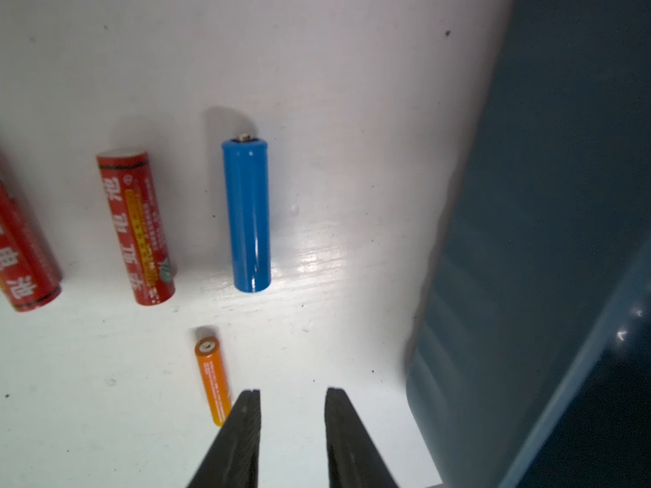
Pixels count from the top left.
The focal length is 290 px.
[request] For this image, determine the depth of point 468,2. I need it in inches. Digits only.
[reply] 3.6
[request] farther from camera: point 70,151 than point 294,447? Yes or no?
[reply] No
[request] How far off is point 13,389 from whoever took this picture? I need it in inches. Digits only.
[reply] 4.1
[request] What's the depth to point 327,122? I need it in inches. Digits only.
[reply] 3.7
